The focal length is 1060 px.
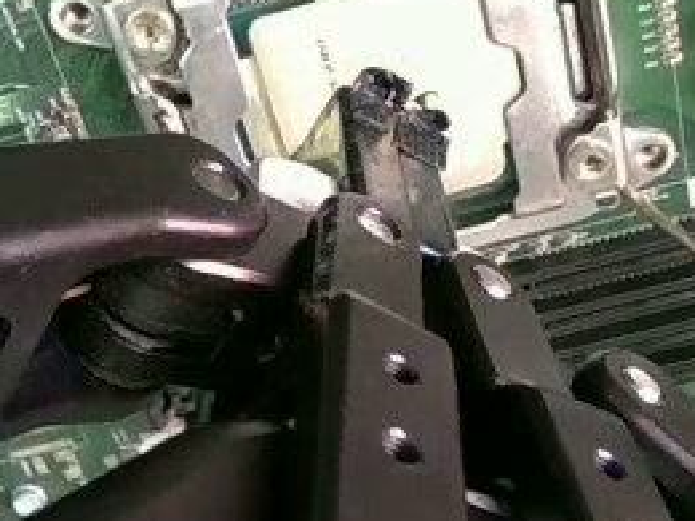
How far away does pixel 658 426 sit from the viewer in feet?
0.375

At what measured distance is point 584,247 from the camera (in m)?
0.212

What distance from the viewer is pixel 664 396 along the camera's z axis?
0.121 m

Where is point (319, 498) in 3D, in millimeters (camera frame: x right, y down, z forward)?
(-2, 17, 78)

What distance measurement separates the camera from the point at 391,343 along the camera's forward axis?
0.101 metres

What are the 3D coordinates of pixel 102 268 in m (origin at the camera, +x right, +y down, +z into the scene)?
(-0.025, 0.001, 0.107)

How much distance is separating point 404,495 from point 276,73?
0.372ft

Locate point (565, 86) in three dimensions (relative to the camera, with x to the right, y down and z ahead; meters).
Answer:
(0.038, -0.031, 0.188)

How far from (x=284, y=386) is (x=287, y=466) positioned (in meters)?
0.015

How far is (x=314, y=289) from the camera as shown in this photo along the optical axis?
11.3 cm

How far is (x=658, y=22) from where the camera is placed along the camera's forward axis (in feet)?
0.623

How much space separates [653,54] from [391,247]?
9.0 cm

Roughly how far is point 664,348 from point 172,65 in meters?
0.118

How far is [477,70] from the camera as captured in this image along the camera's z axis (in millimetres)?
185

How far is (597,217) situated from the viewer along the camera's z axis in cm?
21.0

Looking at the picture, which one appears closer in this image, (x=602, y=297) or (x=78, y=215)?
(x=78, y=215)

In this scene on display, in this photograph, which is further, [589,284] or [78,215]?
[589,284]

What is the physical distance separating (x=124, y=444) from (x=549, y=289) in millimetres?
98

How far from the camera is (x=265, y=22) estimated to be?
0.584 feet
